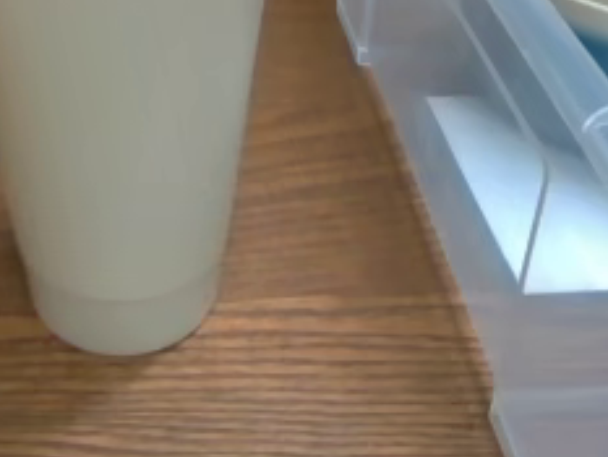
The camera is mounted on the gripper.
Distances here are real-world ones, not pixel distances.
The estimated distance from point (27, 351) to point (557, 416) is 168 millimeters.
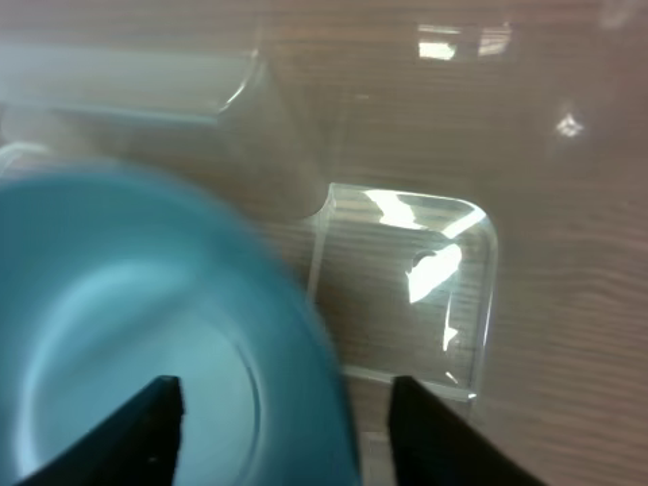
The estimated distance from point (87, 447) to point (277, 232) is 136 millimeters.
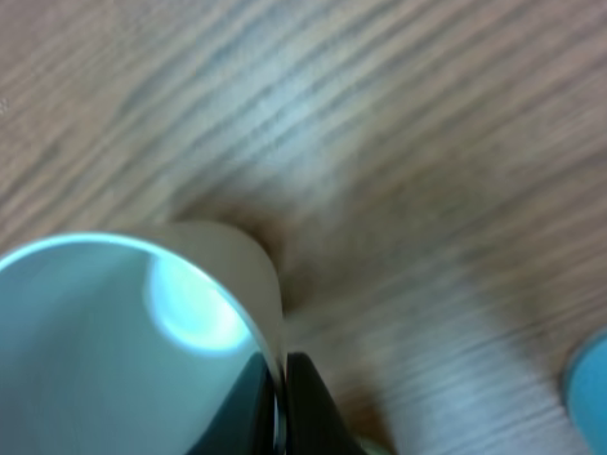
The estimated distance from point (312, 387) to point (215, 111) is 122 millimeters.
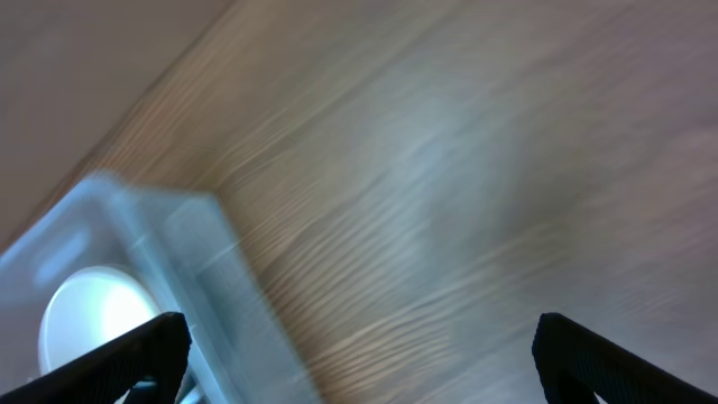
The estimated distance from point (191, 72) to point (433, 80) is 282 millimeters.
